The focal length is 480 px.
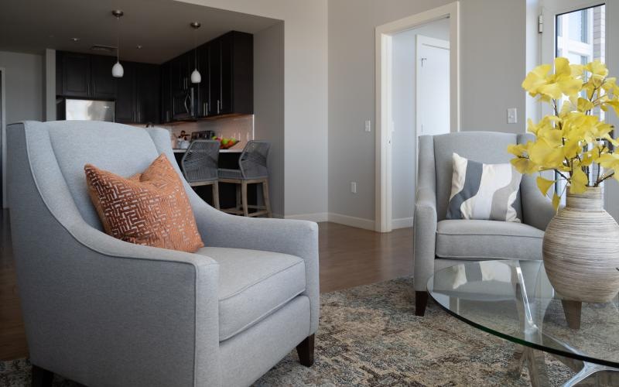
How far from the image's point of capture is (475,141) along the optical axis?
9.45 ft

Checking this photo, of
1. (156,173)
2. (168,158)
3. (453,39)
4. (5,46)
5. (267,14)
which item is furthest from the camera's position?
(5,46)

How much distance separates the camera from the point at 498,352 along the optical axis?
6.05 ft

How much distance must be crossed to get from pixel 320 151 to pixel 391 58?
1.39 metres

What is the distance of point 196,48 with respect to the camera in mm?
6902

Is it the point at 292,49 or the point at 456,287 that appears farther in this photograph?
the point at 292,49

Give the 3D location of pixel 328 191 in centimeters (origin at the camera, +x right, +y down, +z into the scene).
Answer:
(23, -2, 582)

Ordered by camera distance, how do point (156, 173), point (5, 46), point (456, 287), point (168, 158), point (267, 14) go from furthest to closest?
point (5, 46) → point (267, 14) → point (168, 158) → point (156, 173) → point (456, 287)

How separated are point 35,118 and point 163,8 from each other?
145 inches

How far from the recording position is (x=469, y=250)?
7.44 ft

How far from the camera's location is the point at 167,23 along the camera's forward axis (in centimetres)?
580

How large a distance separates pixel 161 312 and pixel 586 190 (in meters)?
1.11

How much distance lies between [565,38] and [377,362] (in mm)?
3056

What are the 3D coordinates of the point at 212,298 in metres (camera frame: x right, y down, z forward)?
(-0.23, 0.25, 1.15)

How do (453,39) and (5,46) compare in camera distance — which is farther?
(5,46)

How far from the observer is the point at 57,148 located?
156cm

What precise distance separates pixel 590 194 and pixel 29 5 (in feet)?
19.1

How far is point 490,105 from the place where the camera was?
392 cm

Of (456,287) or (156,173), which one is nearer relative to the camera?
(456,287)

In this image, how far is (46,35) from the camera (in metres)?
6.40

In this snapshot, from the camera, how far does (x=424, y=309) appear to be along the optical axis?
2.30m

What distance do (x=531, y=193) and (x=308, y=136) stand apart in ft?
11.0

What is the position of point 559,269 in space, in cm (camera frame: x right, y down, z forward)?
(65, 20, 123)
